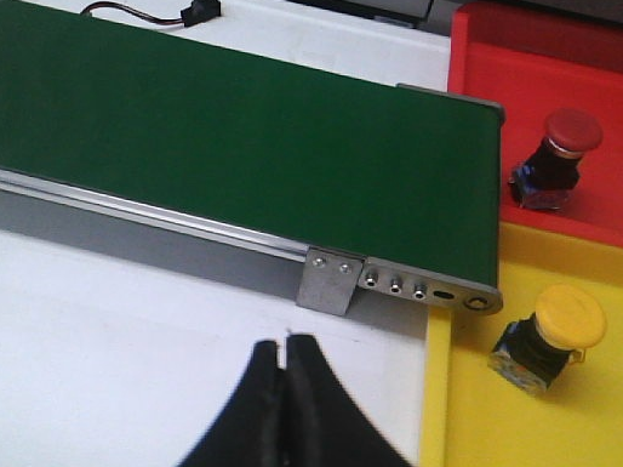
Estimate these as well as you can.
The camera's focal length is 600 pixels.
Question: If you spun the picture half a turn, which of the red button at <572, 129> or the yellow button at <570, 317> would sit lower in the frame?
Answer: the red button

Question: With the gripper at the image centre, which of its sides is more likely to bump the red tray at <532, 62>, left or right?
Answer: right

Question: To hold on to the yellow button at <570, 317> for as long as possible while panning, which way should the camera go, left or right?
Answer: right

